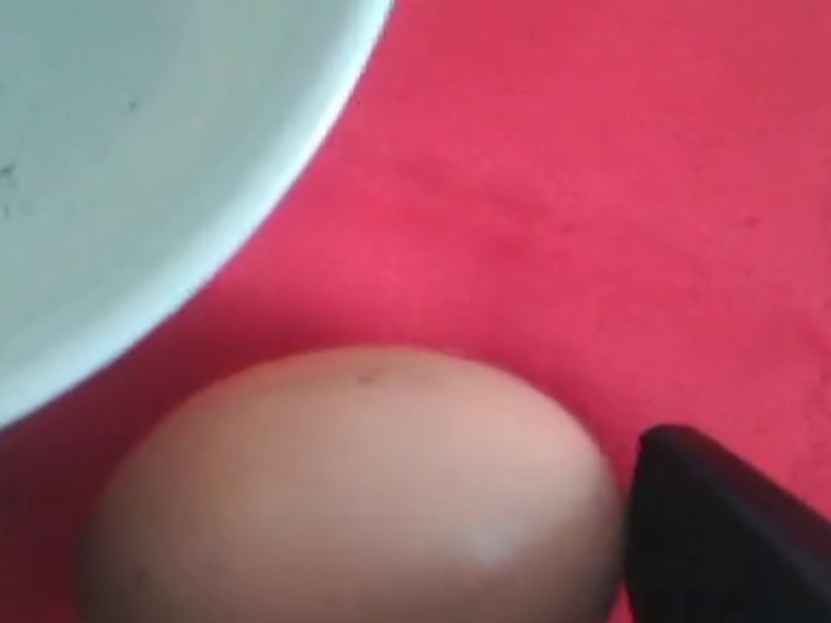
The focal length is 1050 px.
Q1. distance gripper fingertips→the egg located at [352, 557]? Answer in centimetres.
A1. 2.3 cm

